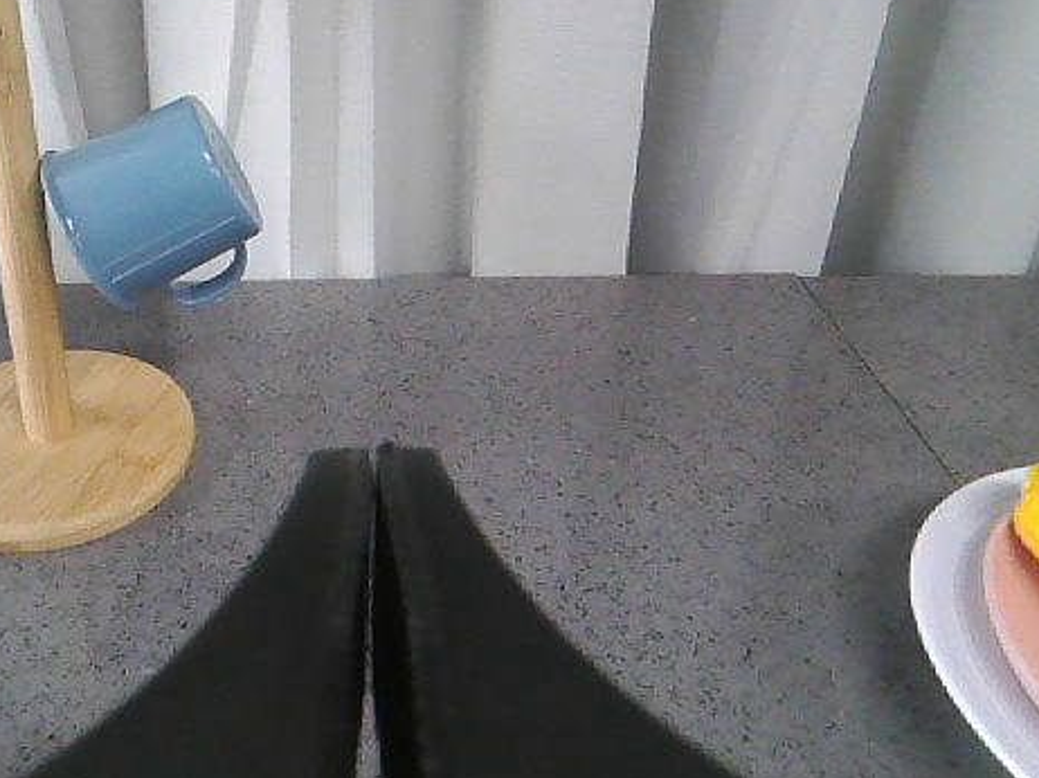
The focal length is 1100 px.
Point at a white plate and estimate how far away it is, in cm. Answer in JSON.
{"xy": [947, 592], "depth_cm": 41.5}
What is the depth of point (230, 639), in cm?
7.7
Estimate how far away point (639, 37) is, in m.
0.598
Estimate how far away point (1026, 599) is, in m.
0.412
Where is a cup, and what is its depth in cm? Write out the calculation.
Position in the image: (154, 198)
Endpoints: (74, 249), (245, 180)
Size in pixels = sqrt((245 - 74)^2 + (249 - 180)^2) = 184 px
Real size ≈ 7.5 cm
Distance from the camera = focal length * real size / size in pixels = 1100 * 7.5 / 184 = 44.8 cm
